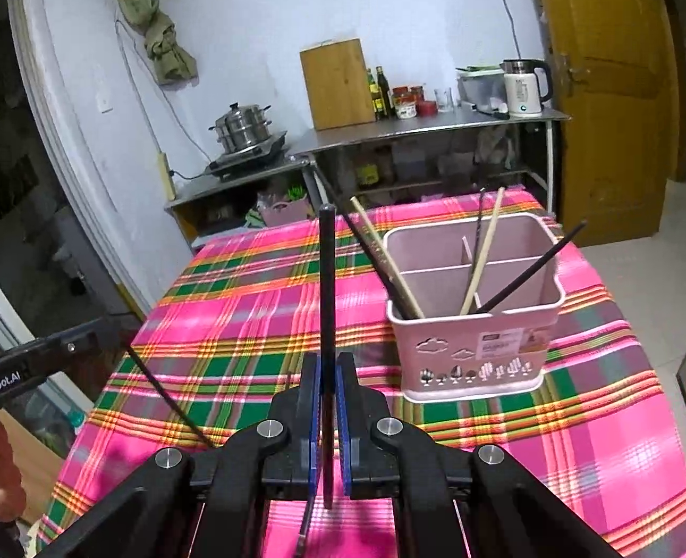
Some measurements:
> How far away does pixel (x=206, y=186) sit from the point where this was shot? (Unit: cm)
137.8 centimetres
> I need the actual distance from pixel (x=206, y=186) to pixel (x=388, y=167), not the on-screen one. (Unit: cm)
88.3 centimetres
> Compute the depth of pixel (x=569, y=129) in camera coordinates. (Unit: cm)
107.6 centimetres
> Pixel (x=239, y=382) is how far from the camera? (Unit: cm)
38.1 centimetres
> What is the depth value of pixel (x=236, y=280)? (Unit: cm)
58.3 centimetres
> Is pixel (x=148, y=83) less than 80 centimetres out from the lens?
no
